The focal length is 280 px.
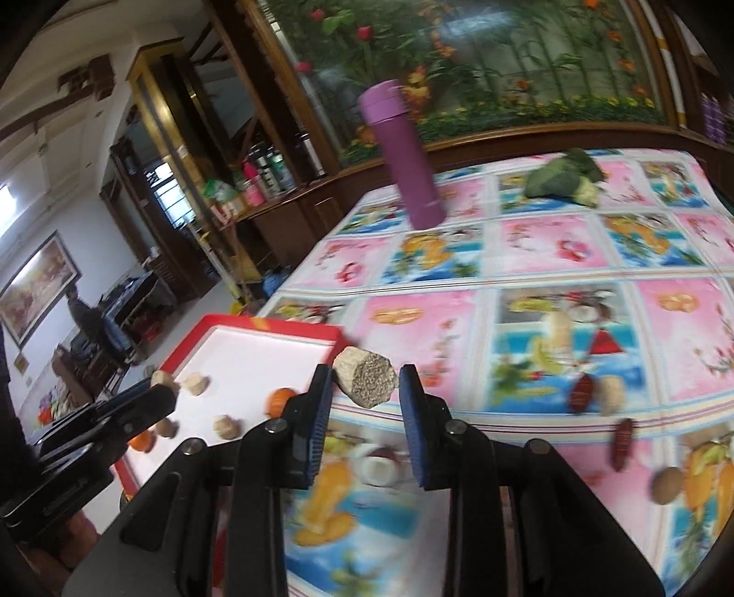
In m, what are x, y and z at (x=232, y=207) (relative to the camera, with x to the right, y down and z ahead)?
(-0.873, -0.636, 1.661)

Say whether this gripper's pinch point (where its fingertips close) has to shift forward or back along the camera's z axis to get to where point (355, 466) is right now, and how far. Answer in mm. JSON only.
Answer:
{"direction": "forward", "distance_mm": 36}

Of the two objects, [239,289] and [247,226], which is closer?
[247,226]

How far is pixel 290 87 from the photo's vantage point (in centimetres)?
107.3

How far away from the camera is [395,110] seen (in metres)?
0.290

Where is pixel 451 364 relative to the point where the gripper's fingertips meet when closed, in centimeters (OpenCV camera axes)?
(6.4, 1.0, 7.1)

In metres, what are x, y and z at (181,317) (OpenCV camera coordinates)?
(-2.319, 0.180, 3.058)

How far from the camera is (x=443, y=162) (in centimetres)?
106.6

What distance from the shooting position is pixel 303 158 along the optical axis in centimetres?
142.0

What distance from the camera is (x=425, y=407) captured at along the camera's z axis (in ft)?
0.294

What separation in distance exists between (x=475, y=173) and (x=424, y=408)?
47.5 cm

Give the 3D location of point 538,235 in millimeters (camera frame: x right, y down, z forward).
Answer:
(201, -77, 274)

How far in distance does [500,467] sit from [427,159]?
0.376 meters

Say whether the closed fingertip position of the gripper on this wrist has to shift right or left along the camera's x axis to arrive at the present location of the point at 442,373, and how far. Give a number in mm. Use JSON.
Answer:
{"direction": "right", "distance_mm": 57}

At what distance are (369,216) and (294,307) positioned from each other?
25.1 centimetres

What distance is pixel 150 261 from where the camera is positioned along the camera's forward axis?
3.249 m

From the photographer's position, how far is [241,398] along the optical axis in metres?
0.247

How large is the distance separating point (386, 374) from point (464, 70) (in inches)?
49.88

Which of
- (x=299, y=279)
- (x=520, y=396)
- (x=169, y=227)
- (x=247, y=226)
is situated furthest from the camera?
(x=169, y=227)

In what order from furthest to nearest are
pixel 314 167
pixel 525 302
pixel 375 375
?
1. pixel 314 167
2. pixel 525 302
3. pixel 375 375

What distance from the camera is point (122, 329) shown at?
2.386 m

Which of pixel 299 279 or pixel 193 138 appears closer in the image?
pixel 299 279

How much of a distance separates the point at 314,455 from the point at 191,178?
88.27 inches

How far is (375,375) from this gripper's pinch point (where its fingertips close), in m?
0.013

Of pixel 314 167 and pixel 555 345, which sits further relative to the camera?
pixel 314 167

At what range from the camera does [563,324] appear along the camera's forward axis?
178 millimetres

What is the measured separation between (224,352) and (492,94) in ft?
4.200
